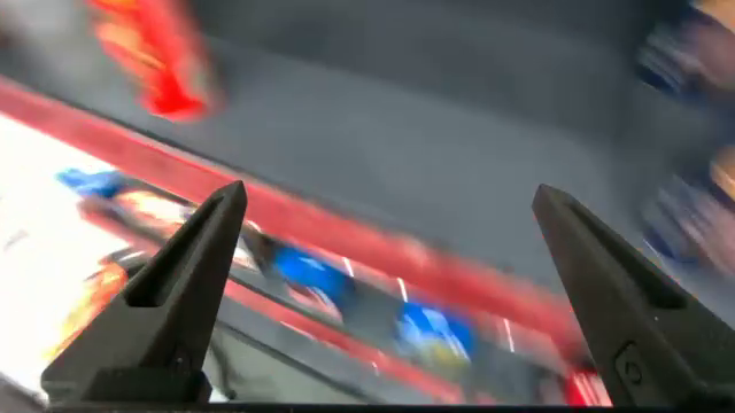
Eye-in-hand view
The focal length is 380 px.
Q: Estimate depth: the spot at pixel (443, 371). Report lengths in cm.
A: Approximately 57.1cm.
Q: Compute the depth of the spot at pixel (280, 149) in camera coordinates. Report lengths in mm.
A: About 324mm.
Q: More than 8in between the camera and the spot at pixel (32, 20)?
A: Yes.
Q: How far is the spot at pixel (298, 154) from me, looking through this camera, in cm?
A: Looks like 32.1cm.
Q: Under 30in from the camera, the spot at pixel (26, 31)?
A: Yes.
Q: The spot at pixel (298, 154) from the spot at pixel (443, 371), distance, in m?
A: Around 0.426m, point to point.
